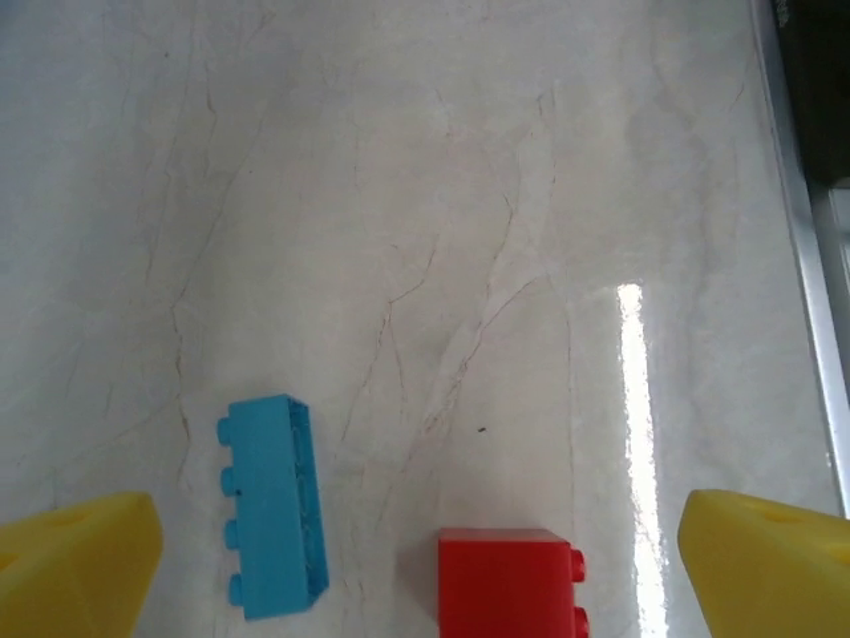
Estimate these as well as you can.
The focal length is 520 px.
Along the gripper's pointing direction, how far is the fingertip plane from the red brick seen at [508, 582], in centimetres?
Counting only the direction the gripper points, the red brick seen at [508, 582] is ahead of the jaw tips by 3.3cm.
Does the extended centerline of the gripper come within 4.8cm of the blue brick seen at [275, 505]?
No
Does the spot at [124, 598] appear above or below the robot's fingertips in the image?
In the image, the spot at [124, 598] is below the robot's fingertips.
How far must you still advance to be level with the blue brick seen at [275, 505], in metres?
Along the gripper's pointing direction, the blue brick seen at [275, 505] lies ahead of the fingertips by 0.048m.
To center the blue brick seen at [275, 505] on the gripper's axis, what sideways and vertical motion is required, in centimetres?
The in-plane displacement from the gripper axis to the blue brick seen at [275, 505] amounts to 4.3cm to the left and 4.6cm down.
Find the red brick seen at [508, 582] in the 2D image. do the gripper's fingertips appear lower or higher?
In the 2D image, the gripper's fingertips appear higher than the red brick seen at [508, 582].
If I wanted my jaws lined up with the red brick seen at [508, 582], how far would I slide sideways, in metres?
Relative to the jaws, the side-to-side position of the red brick seen at [508, 582] is 0.025m to the right.
